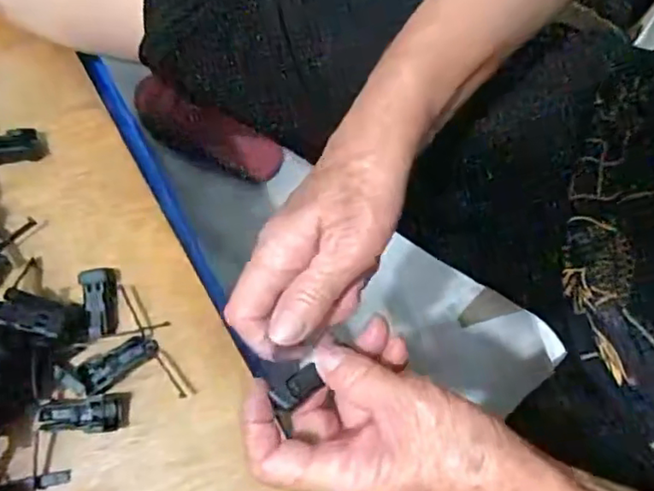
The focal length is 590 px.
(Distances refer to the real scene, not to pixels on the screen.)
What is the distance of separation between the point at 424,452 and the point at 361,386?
0.134ft

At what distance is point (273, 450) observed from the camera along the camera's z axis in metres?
0.26

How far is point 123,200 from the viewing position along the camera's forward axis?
0.42 meters

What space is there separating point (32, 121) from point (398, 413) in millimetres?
363

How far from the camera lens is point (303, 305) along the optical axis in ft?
0.91

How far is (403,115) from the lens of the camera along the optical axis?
0.923ft

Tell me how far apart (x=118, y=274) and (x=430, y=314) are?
1.409 feet

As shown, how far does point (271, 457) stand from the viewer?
0.26 meters

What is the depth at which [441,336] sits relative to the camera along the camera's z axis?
0.72 meters

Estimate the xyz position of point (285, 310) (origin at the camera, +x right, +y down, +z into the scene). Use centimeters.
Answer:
(-2.0, 3.1, 28.0)

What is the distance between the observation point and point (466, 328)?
71.5 centimetres

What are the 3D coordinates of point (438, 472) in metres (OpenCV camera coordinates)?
(0.045, 0.092, 0.239)

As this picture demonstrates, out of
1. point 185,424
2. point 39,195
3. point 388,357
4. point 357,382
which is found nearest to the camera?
point 357,382

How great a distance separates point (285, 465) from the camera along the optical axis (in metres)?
0.26

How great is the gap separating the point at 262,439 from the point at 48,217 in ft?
0.81

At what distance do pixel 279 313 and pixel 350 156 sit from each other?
83 millimetres

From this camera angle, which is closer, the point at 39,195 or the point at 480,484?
the point at 480,484

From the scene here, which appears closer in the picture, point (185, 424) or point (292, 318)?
point (292, 318)

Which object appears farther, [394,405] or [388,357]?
[388,357]

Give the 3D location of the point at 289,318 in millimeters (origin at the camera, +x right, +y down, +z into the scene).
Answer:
(-18, 34, 277)

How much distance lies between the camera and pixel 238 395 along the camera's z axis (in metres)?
0.37

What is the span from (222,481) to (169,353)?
3.42 inches

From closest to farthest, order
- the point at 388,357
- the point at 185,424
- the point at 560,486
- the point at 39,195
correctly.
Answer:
the point at 560,486
the point at 388,357
the point at 185,424
the point at 39,195
